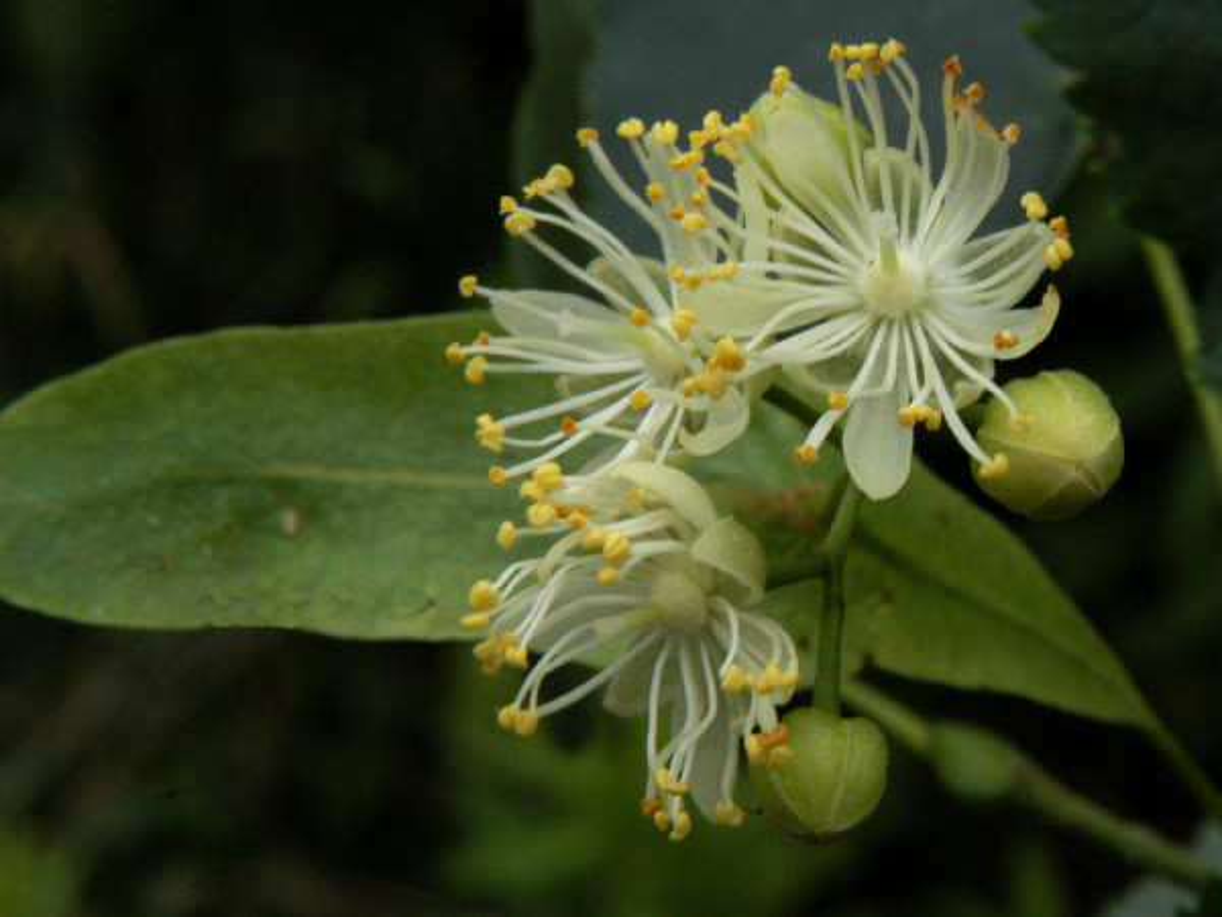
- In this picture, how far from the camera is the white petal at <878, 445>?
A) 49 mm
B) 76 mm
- B) 76 mm
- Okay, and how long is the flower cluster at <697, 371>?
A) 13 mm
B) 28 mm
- B) 28 mm
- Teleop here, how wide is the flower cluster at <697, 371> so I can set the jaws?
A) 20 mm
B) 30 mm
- A) 20 mm
